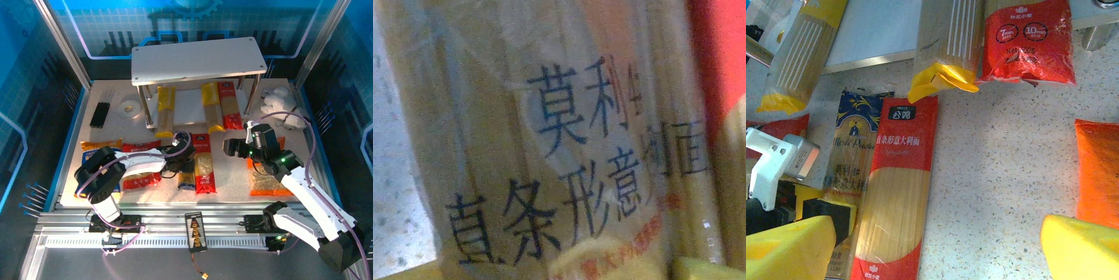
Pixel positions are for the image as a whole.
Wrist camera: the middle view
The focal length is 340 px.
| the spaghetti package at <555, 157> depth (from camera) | 0.07 m |
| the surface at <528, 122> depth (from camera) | 0.06 m |
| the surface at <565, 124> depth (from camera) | 0.07 m |
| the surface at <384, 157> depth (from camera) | 0.09 m |
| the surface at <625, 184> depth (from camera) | 0.07 m |
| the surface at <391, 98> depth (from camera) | 0.09 m |
